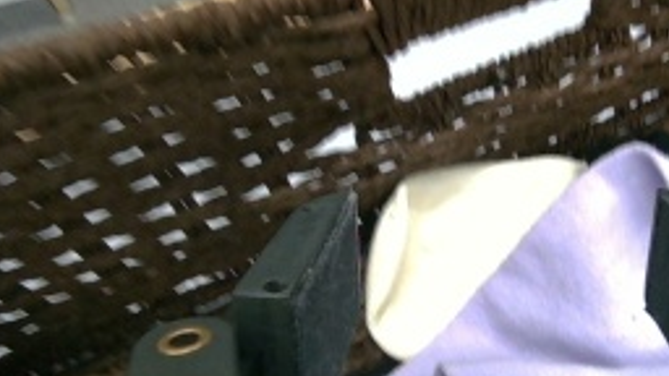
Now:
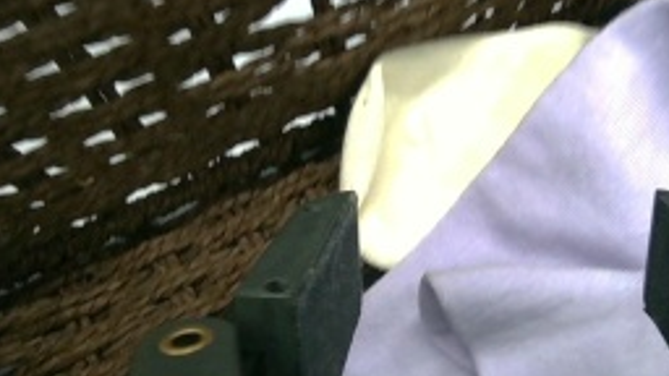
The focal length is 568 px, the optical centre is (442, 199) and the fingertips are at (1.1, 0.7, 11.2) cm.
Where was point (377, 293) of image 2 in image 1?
out of view
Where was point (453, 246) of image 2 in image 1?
[461, 343]
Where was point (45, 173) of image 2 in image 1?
[124, 265]
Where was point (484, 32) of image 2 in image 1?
[492, 160]
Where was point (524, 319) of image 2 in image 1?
out of view
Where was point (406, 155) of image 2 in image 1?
[421, 260]
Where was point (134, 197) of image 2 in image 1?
[184, 287]
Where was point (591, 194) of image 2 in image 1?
[579, 302]
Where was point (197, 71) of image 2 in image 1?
[257, 185]
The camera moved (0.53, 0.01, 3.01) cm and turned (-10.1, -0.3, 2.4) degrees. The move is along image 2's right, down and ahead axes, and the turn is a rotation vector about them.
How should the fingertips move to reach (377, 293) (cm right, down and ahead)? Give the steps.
Same point in image 1: out of view, so can't triangulate
Estimated depth ≈ 14.6 cm
Right of the camera = (x - centre x) * depth / focal length = (377 - 442) * 14.6 / 568 = -1.7 cm
Down from the camera = (y - centre y) * depth / focal length = (293 - 199) * 14.6 / 568 = 2.4 cm
Offset = (right, down, depth) - fingertips = (-1.7, 2.4, 14.6) - (1.1, 0.7, 11.2) = (-2.8, 1.7, 3.4) cm
Would the fingertips close on that exact spot? no
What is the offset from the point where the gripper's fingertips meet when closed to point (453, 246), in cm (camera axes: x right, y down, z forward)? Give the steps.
Same point in image 1: (461, 343)
Lens distortion: small
With the camera's turn undone = (461, 343) rotated by (10.1, 0.3, -2.4) degrees = (467, 239)
Shift in x = 467 - 453 = 14 px
Pixels from centre = 467 - 442 = 25 px
Depth = (focal length * move right - pixels from centre * move ahead) / shift = (568 * 0.53 - 25 * 3.01) / 14 = (301.04 - 75.25) / 14 = 225.79 / 14 = 16.1 cm
Right of the camera = (x - centre x) * depth / focal length = (453 - 442) * 16.1 / 568 = 0.3 cm
Down from the camera = (y - centre y) * depth / focal length = (246 - 199) * 16.1 / 568 = 1.3 cm
Offset = (right, down, depth) - fingertips = (0.3, 1.3, 16.1) - (1.1, 0.7, 11.2) = (-0.8, 0.6, 4.9) cm
Would the fingertips close on that exact spot? no
